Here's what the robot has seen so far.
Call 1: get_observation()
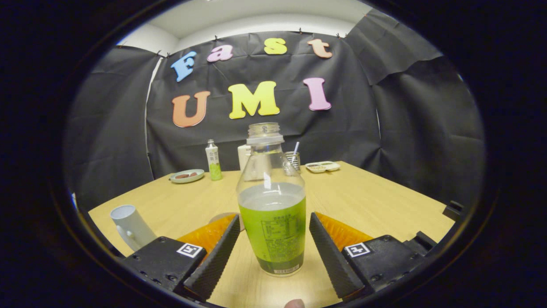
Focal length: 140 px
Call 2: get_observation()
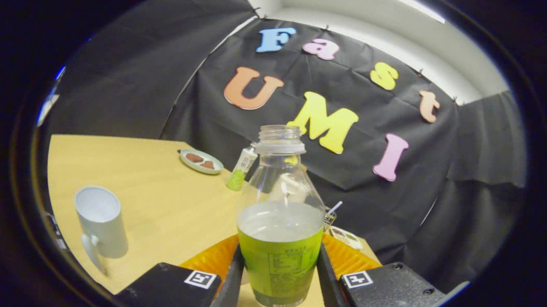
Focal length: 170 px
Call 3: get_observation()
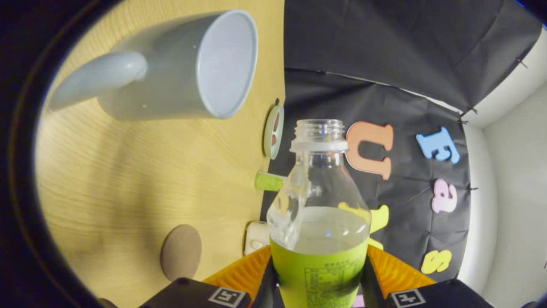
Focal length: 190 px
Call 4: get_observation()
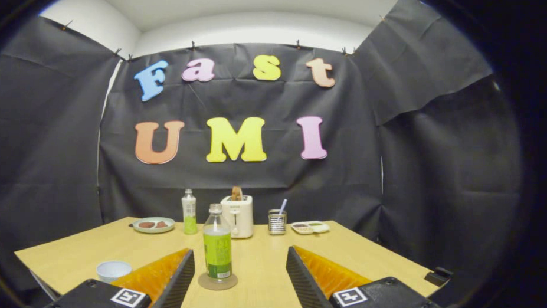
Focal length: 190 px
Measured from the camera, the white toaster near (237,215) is 687 mm away.
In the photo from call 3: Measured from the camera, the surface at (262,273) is 95 mm away.
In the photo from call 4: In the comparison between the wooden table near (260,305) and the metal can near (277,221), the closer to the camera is the wooden table.
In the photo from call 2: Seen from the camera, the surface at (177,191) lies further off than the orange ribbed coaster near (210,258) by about 324 mm.
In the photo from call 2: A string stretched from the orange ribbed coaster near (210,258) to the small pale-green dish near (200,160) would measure 705 mm.
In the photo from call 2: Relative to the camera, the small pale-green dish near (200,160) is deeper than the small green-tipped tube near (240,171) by 100 mm.
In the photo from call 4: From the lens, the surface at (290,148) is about 1074 mm away.
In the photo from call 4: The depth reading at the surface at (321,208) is 1023 mm.
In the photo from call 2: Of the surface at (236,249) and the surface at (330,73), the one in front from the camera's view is the surface at (236,249).
